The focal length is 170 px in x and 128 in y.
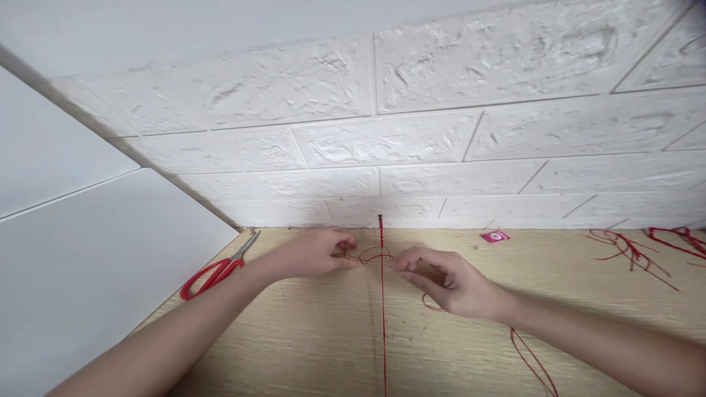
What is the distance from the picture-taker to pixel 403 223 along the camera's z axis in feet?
1.130

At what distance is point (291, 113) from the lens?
0.180 meters

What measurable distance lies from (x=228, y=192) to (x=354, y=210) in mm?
229

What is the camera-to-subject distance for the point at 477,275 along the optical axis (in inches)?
7.82

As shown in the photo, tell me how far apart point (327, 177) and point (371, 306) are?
0.824 ft

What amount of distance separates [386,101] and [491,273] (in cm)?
34.5

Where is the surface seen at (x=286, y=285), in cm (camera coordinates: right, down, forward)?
(-11.5, 18.8, 28.4)

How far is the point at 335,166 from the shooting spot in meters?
0.237

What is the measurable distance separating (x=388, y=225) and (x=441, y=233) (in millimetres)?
104

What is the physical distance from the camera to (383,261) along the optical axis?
0.292m

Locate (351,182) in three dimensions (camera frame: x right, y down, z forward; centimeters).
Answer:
(-0.9, -3.2, 26.1)

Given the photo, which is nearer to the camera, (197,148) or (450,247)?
(197,148)

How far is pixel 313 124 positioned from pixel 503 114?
193mm

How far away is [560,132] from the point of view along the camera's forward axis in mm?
181

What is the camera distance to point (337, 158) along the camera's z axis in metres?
0.225

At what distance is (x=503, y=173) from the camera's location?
9.01 inches

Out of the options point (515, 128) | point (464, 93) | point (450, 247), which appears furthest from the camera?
point (450, 247)

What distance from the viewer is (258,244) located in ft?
1.190

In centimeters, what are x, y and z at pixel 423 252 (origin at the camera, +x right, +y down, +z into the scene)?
(8.2, 8.7, 21.4)

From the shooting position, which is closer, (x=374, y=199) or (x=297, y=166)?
(x=297, y=166)

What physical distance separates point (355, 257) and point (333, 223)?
3.88 inches

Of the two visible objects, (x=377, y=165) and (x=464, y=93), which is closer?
(x=464, y=93)

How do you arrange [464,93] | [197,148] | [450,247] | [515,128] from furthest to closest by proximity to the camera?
[450,247] → [197,148] → [515,128] → [464,93]
